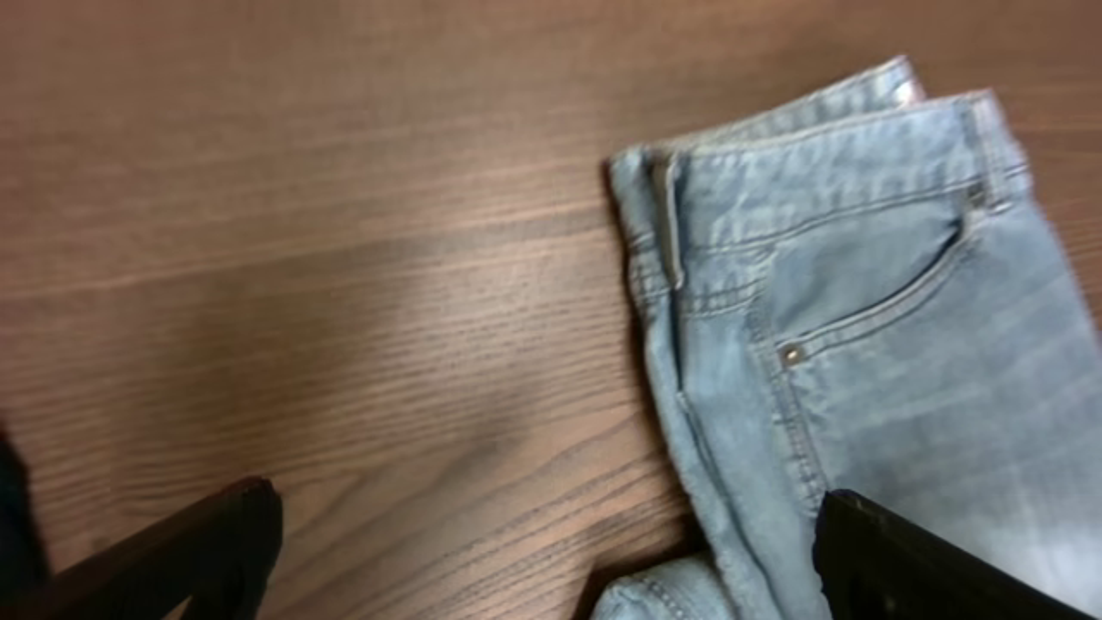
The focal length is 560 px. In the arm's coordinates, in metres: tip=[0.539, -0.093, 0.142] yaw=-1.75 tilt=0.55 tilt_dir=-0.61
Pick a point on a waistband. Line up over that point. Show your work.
Waistband: at (863, 147)
Going straight down, the gripper lands at: (465, 402)
Offset right in the image ≈ 0.157 m
Offset up in the image ≈ 0.107 m
Image right, in the arm's axes = (cos(yaw), sin(yaw)) = (cos(-1.75), sin(-1.75)) = (-0.178, -0.984)
Image up, in the arm's axes = (-sin(yaw), cos(yaw)) = (0.984, -0.178)
Move = offset right · image right + offset up · image up = 0.157 · (-0.178, -0.984) + 0.107 · (0.984, -0.178) = (0.077, -0.174) m
Target = tip + move = (0.539, -0.093) + (0.077, -0.174) = (0.616, -0.267) m
Length of the move = √(0.077² + (-0.174)²) = 0.190 m
Lined up before moving (within 0.02 m)? 0.190 ≥ 0.02, so no
